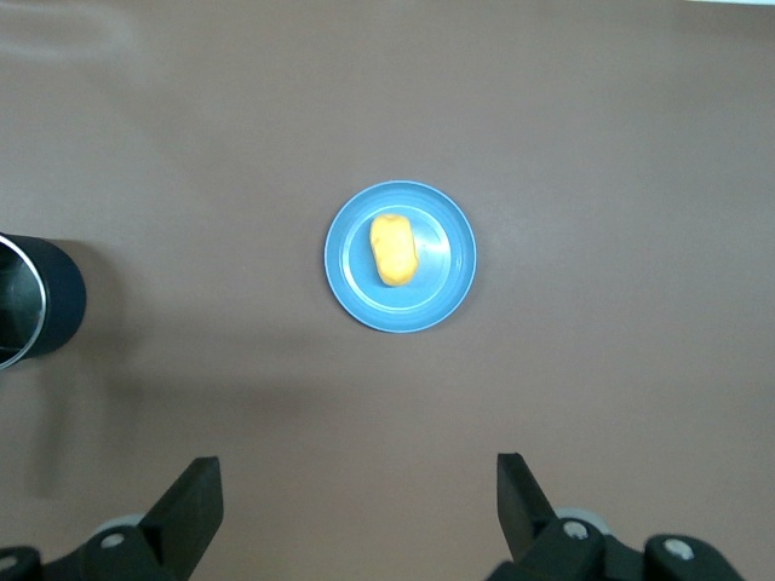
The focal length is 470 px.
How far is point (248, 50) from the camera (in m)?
0.617
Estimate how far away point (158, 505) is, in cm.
11.8
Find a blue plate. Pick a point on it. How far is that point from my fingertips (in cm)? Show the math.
Where the fingertips would meet: pixel (359, 462), depth ~ 16.4 cm
Blue plate: pixel (409, 308), depth ~ 62.5 cm
Ahead = object depth - fingertip depth = 62.5 - 16.4 = 46.1 cm
Right of the fingertips ~ 3.7 cm
Down from the fingertips ~ -3.9 cm
Distance = sqrt(ahead**2 + right**2 + down**2) = sqrt(46.1**2 + 3.7**2 + (-3.9)**2) = 46.4 cm
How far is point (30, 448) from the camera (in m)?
0.628
